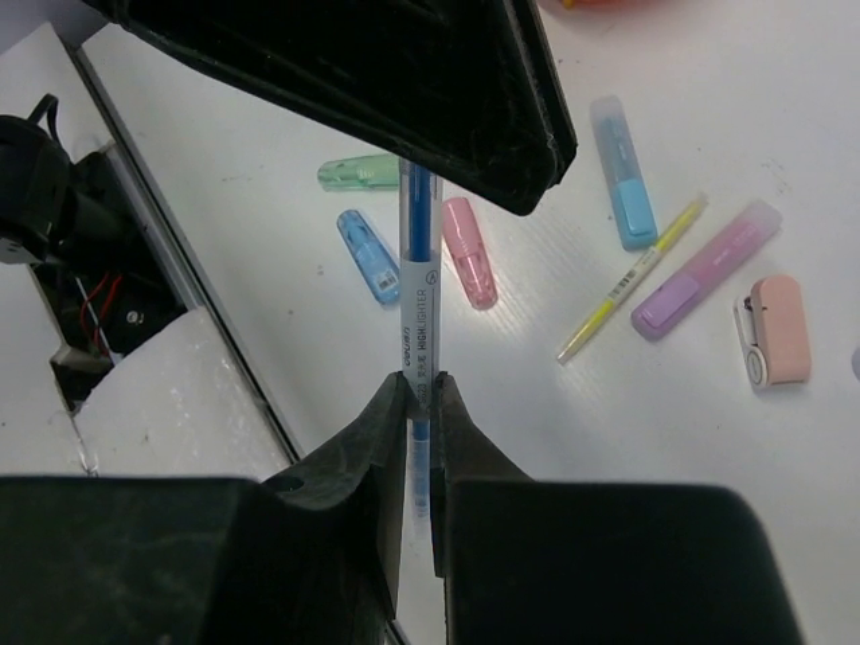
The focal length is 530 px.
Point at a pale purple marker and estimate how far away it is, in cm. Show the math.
Location: (754, 227)
Endpoints: (639, 331), (775, 208)
Size in the image = sqrt((775 - 639)^2 + (331 - 208)^2) = 183 px
Physical size: about 12.3 cm
Distance from the camera = focal length * physical size / size in the image = 530 * 12.3 / 183 = 35.6 cm
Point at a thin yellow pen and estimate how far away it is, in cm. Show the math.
Location: (679, 227)
Endpoints: (559, 361), (706, 196)
Size in the image = sqrt((706 - 559)^2 + (361 - 196)^2) = 221 px
Physical size: about 15.6 cm
Distance from the camera = focal length * physical size / size in the image = 530 * 15.6 / 221 = 37.4 cm
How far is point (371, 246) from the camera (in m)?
0.40
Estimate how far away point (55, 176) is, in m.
0.37
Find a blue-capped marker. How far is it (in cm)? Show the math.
Location: (368, 251)
Endpoints: (356, 264), (385, 248)
Size in the image = sqrt((385 - 356)^2 + (264 - 248)^2) = 33 px
Physical size: about 2.5 cm
Distance from the camera = focal length * physical size / size in the image = 530 * 2.5 / 33 = 40.2 cm
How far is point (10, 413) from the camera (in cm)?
44.8
